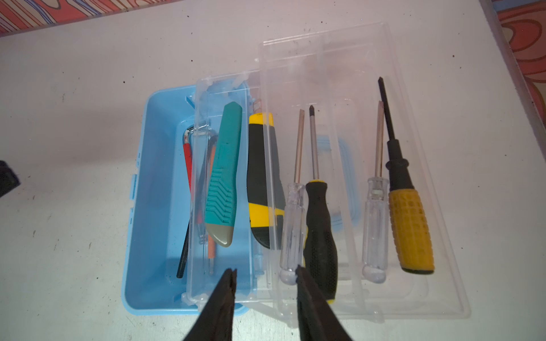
do i go right to grab the screwdriver @ column 408, row 219?
yep

How far is it, along the gripper's heading, from the fingertips to the screwdriver @ column 408, row 219? (in centimetres) Digits only.
4.5

